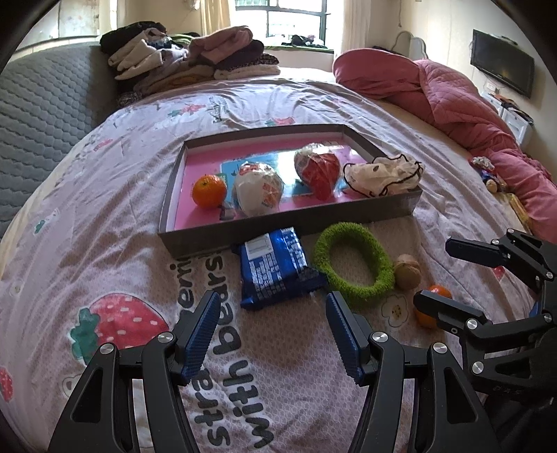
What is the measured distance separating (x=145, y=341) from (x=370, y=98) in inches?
37.92

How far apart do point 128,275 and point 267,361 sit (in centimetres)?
15.8

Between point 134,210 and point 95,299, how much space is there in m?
0.130

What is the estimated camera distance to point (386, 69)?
1.888ft

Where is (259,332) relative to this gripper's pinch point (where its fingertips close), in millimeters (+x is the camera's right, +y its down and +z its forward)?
(-11, 35, 20)

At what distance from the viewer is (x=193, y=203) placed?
24.6 cm

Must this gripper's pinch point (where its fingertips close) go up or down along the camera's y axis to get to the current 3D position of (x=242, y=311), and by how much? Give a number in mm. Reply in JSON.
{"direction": "down", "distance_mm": 22}

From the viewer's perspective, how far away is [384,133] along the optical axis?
415 mm

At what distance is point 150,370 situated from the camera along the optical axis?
5.4 cm

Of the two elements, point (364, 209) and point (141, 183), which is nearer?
point (364, 209)

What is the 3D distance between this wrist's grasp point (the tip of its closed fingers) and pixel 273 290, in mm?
22

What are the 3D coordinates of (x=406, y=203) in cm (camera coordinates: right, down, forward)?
(15.8, -4.2, 22.2)

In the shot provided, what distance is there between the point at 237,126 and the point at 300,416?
47.7 cm

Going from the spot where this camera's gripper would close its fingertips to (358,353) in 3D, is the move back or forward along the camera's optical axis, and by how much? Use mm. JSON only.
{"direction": "back", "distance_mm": 61}

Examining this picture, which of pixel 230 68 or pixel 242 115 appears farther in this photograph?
pixel 230 68

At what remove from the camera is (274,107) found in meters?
0.494

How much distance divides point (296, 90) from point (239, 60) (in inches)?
22.90

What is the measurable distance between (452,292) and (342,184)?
0.625 feet

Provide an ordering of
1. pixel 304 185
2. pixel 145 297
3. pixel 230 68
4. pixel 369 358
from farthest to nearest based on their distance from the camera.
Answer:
pixel 230 68
pixel 304 185
pixel 145 297
pixel 369 358

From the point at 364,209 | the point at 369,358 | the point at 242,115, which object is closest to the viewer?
the point at 369,358

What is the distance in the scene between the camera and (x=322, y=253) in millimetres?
176

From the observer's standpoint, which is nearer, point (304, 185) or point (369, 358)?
point (369, 358)

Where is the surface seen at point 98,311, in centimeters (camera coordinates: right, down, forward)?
(-16.8, 6.9, 14.5)

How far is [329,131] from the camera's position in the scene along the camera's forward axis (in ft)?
1.186

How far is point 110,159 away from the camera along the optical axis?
0.345 m

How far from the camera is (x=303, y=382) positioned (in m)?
0.127

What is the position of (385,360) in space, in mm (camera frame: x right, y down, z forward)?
(40, 44, 61)
